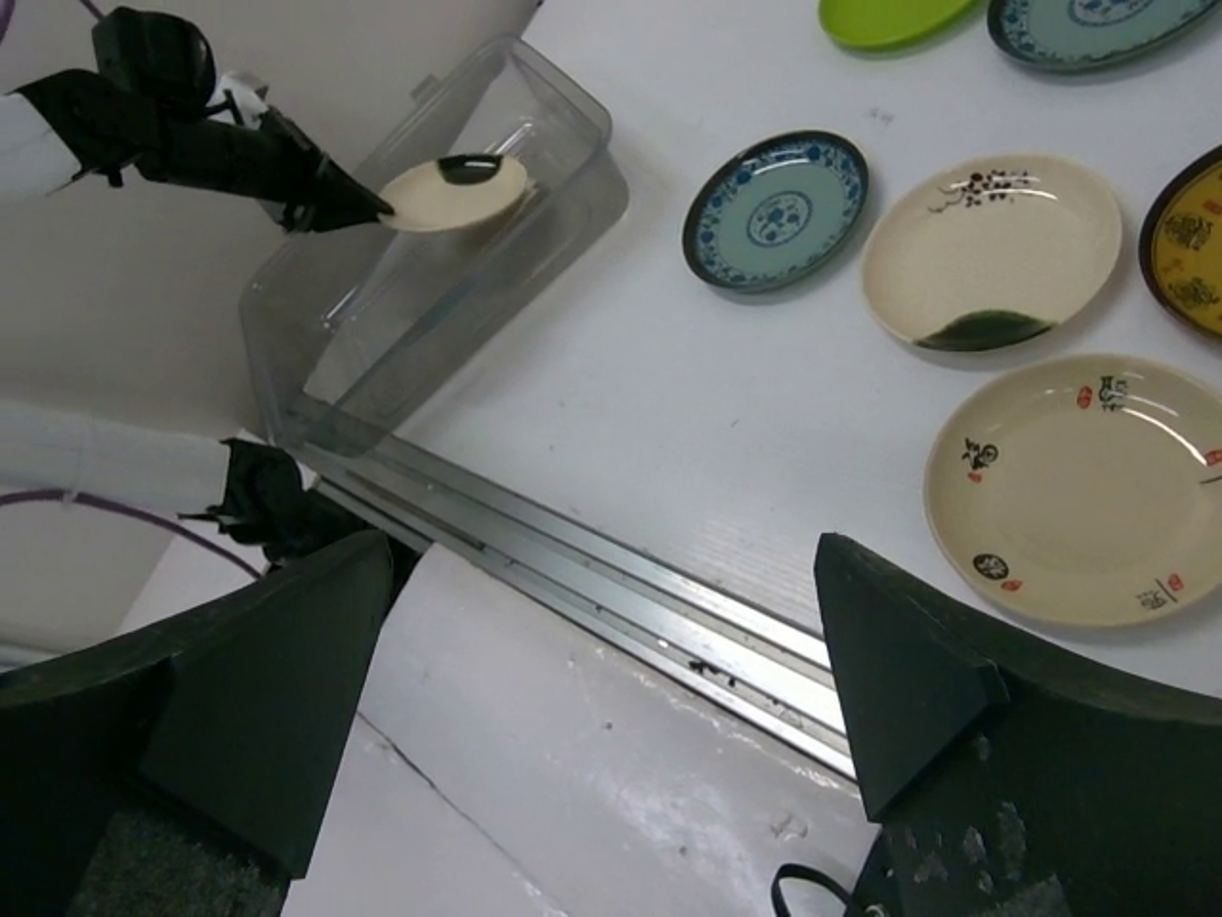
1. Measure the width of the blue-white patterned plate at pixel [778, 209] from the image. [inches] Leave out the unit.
5.8
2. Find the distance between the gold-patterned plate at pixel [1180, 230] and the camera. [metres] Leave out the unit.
0.418
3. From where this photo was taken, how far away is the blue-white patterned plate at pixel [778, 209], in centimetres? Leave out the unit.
58.8
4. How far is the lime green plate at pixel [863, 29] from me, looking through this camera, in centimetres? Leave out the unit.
61.5
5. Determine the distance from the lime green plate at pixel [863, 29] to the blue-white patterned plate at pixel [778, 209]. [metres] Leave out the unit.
0.179
